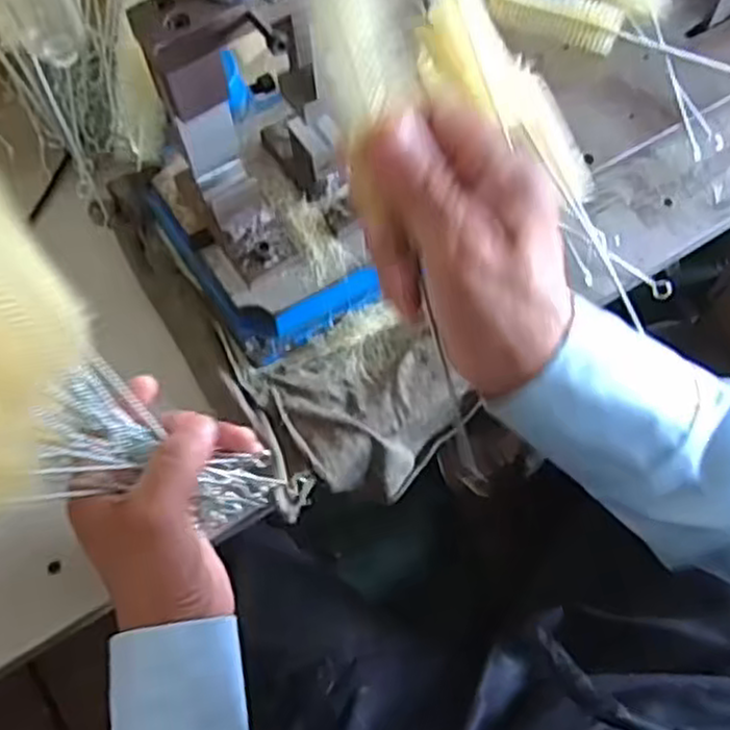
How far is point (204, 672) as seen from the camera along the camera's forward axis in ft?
1.26

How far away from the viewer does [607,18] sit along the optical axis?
0.61m

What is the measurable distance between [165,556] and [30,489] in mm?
69

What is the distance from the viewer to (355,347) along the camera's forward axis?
52.0 cm

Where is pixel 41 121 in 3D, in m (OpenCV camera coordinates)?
(-0.227, -0.171, 0.581)

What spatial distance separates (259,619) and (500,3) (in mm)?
527

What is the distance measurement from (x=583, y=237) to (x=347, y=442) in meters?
0.22

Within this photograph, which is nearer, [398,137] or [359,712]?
[398,137]

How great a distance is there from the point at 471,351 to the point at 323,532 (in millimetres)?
830

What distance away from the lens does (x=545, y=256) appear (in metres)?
0.30

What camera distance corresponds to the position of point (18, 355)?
35.7 cm

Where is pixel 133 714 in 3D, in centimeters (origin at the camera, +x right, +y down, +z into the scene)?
(-11.1, 17.1, 37.8)

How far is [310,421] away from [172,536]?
0.13m

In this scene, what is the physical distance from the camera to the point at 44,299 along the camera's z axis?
40.4 cm

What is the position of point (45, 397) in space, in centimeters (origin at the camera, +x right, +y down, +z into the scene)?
(-14.6, 1.6, 37.1)

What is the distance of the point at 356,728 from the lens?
21.08 inches

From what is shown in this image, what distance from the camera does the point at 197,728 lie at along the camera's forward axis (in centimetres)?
37.0

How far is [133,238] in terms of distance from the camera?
0.56 metres

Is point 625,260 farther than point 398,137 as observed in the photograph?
Yes

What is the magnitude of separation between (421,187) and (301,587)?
17.63 inches
